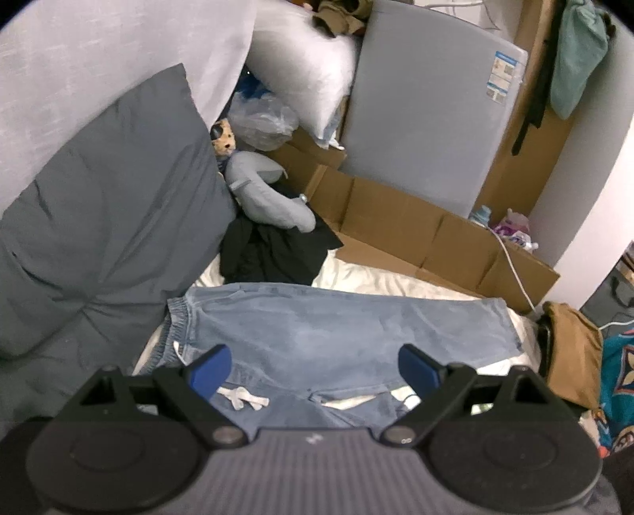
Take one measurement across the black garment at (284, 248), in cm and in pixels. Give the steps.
Real size ≈ 26.6 cm
Edge pixels: (221, 246), (327, 250)
Size in pixels = sqrt((327 - 221)^2 + (250 - 246)^2) = 106 px
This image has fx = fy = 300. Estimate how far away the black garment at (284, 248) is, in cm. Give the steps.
Distance = focal length * real size / size in pixels = 300 * 26.6 / 106 = 75.3 cm
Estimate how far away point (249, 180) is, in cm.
67.2
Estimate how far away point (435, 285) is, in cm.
87.9
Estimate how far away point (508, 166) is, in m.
0.87
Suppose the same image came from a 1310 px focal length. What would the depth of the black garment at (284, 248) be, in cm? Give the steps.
Distance = focal length * real size / size in pixels = 1310 * 26.6 / 106 = 328.7 cm
